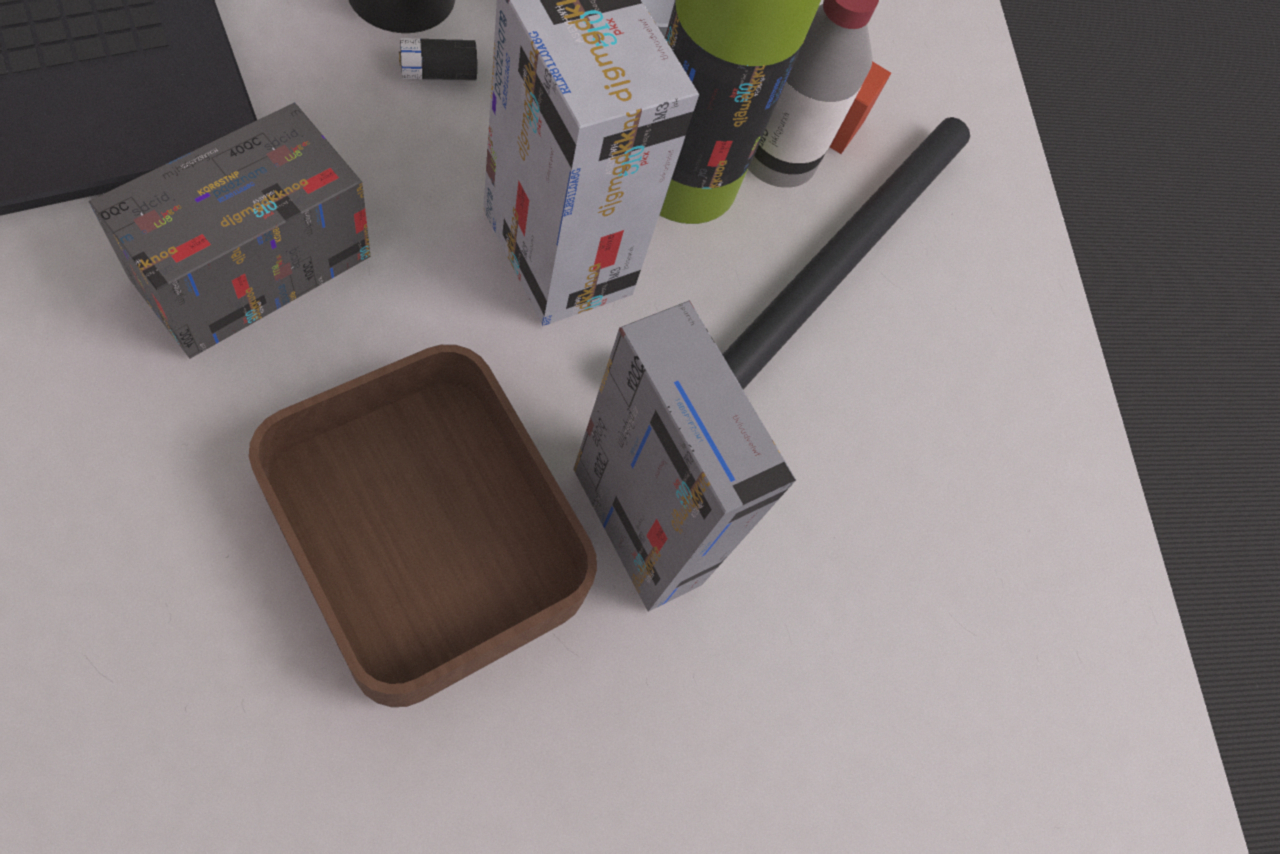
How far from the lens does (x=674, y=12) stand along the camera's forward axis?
1.864 ft

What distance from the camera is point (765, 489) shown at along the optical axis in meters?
0.430

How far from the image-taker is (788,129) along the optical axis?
2.192ft

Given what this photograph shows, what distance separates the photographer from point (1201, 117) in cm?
207.6

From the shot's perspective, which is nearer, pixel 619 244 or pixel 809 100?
pixel 619 244

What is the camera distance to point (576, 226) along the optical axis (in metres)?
0.550

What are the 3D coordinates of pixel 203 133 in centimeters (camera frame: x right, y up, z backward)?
(-27.3, 18.4, -64.1)

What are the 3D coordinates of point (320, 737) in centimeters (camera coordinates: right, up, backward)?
(-16.4, -15.9, -52.5)

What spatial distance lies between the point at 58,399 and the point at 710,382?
375 mm

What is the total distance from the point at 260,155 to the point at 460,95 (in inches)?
7.09

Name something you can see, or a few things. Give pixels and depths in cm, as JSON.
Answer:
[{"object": "box", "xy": [237, 227], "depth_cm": 54.5}]

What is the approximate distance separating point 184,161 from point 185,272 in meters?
0.070

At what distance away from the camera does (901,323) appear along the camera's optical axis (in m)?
0.691

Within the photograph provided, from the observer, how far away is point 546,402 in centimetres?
62.2

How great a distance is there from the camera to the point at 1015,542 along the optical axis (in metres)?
0.640

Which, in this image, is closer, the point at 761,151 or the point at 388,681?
the point at 388,681

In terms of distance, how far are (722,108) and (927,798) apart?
405mm
